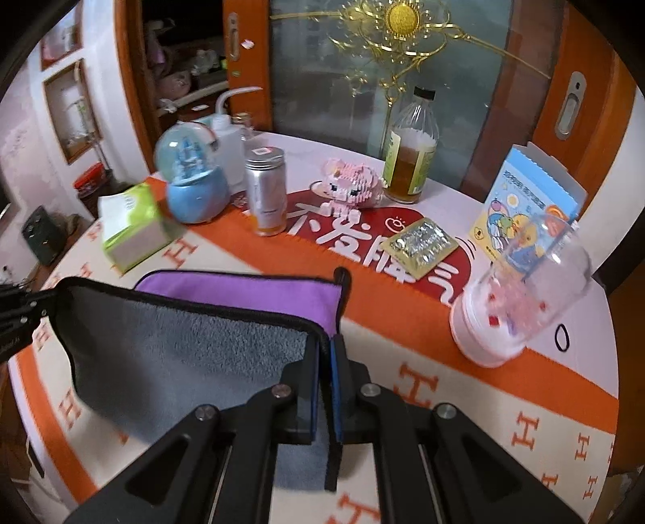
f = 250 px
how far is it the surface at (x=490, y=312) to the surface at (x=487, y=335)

0.025 m or so.

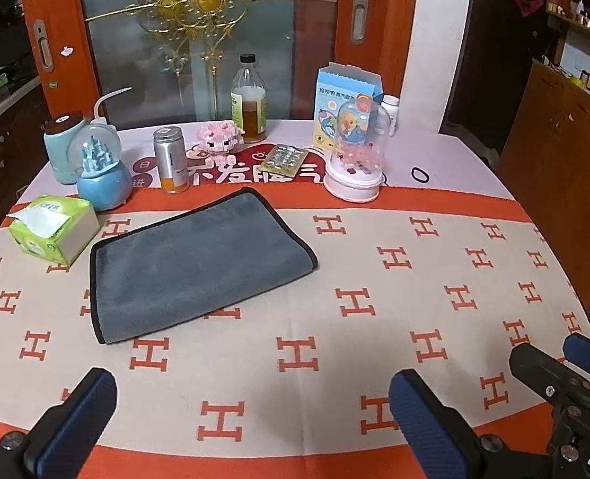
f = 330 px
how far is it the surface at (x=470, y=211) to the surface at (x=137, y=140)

0.765 m or so.

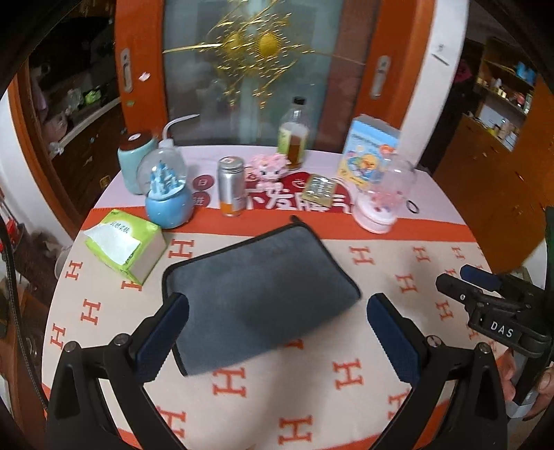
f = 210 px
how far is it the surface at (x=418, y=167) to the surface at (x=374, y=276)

2.832 m or so.

